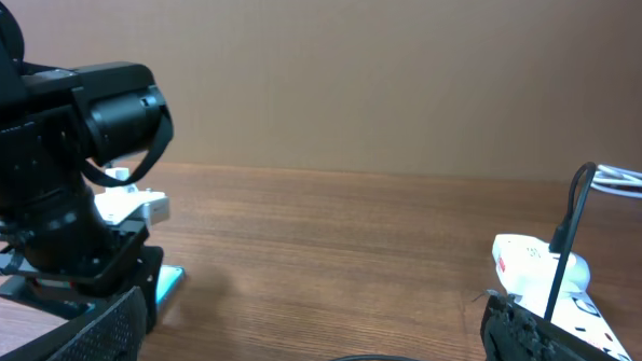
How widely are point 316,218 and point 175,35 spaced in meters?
0.401

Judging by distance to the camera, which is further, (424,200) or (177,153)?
(177,153)

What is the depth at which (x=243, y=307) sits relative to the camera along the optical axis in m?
0.346

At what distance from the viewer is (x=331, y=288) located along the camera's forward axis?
371 mm

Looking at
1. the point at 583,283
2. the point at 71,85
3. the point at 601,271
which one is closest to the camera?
the point at 71,85

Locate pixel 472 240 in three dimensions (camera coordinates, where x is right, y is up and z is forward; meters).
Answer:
(0.191, -0.077, 0.445)

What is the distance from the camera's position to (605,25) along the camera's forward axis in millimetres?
493

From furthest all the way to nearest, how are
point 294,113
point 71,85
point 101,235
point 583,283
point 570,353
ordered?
point 294,113 > point 583,283 > point 101,235 > point 71,85 > point 570,353

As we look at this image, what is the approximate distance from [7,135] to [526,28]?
1.977ft

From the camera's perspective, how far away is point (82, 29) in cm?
61.6

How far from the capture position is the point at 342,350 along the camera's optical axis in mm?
299

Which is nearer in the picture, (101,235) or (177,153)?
(101,235)

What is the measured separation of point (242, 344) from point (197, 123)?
46.4cm

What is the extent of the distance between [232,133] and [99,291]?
0.445 m

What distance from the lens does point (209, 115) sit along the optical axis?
0.648m

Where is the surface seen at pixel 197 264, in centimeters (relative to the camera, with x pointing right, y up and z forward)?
(-14.5, -9.9, 40.9)

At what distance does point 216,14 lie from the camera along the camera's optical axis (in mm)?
569

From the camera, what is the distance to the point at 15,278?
0.278 meters

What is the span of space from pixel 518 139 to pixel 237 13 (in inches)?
19.79

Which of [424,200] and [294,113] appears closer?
[424,200]

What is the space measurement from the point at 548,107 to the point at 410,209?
0.276m

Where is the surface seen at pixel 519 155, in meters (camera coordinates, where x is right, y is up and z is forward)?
(0.333, 0.042, 0.590)

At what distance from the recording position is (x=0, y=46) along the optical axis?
0.181 m
